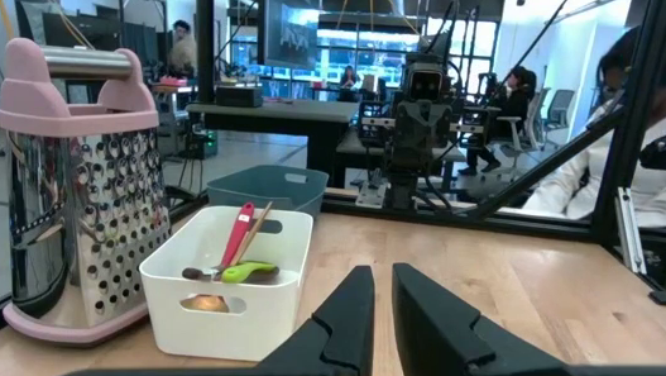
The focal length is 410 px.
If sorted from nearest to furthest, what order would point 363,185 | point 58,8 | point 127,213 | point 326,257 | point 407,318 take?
point 407,318
point 127,213
point 326,257
point 363,185
point 58,8

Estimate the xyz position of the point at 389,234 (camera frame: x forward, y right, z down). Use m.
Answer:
(0.688, 0.096, 0.079)

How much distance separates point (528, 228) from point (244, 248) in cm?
52.2

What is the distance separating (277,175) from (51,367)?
0.494 m

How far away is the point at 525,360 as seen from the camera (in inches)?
2.25

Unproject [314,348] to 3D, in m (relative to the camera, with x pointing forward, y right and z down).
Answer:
(0.063, -0.003, 0.025)

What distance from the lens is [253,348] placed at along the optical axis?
13.97 inches

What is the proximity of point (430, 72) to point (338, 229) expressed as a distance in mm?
291

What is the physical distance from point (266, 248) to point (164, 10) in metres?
5.081

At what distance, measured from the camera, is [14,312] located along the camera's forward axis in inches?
14.48

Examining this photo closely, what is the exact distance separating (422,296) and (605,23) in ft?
16.980

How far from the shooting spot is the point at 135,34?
4583mm

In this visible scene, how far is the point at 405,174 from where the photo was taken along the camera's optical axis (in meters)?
0.760

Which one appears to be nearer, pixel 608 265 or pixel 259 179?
pixel 608 265

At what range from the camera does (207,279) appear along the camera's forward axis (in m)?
0.318

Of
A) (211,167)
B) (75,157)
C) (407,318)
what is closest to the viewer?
(407,318)

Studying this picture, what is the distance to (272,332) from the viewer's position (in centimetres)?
35.2

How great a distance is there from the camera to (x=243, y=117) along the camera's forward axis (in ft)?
3.788

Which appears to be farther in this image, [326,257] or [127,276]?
[326,257]

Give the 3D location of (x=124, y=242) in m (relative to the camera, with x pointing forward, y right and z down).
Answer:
(0.376, -0.191, 0.050)

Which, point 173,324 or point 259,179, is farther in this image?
point 259,179

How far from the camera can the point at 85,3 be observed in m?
4.320

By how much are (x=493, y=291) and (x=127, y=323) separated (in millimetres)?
420
